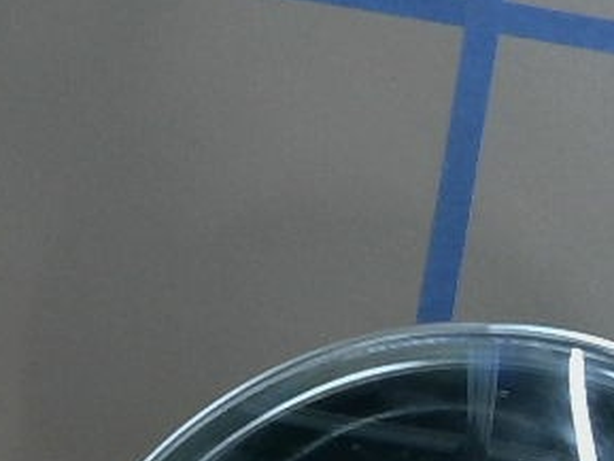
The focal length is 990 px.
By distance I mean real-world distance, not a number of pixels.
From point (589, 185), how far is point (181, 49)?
125 millimetres

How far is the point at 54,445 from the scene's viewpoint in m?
0.28

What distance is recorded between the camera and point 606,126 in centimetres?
28.6

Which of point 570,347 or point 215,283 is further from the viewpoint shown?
point 215,283

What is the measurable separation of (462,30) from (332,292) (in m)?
0.09

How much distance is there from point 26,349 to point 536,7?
6.97 inches

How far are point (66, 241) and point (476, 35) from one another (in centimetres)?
13.2

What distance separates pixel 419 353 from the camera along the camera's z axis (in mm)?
235

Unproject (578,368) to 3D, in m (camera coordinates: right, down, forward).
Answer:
(0.065, 0.033, 0.231)

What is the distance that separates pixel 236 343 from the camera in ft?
0.92

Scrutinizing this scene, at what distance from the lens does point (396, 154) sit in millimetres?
289

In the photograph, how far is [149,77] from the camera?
0.978 ft

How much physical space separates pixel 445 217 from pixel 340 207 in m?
0.03

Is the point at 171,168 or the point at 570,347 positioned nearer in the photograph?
the point at 570,347

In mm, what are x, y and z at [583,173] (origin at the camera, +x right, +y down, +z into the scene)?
(80, -17, 284)

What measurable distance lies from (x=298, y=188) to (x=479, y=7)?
0.08 m

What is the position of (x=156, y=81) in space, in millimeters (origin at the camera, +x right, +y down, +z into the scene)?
(-43, -42, 298)

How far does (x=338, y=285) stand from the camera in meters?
0.28

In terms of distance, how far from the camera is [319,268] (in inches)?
11.17

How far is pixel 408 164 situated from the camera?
28.8cm
